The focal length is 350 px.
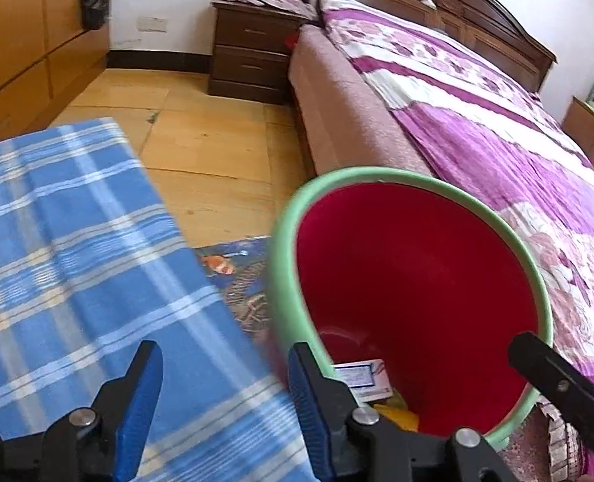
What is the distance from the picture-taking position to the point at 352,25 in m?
1.43

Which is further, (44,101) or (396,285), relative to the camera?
(44,101)

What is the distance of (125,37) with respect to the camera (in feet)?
5.41

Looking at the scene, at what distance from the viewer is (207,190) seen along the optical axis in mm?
1157

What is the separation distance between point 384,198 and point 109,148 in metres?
0.26

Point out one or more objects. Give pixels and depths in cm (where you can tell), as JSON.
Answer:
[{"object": "blue plaid cloth-covered table", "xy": [17, 237], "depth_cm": 18.9}, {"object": "purple floral quilt", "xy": [491, 123]}]

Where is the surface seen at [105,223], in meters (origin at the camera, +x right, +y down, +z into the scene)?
(-0.134, -0.014, 0.223)

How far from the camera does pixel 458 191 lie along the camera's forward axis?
308 millimetres

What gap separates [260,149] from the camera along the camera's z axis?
1425 millimetres

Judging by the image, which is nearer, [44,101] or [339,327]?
[339,327]

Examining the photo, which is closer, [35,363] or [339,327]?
[35,363]

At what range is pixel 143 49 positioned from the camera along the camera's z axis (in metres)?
1.73

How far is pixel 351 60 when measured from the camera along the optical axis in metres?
1.14

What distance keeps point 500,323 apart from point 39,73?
152.1 centimetres

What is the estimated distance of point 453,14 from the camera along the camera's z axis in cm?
170.1

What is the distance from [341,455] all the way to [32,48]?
1.44 meters

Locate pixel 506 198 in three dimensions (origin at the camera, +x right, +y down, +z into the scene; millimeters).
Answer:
(358, -74, 514)

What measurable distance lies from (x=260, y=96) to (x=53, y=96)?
40.26 inches
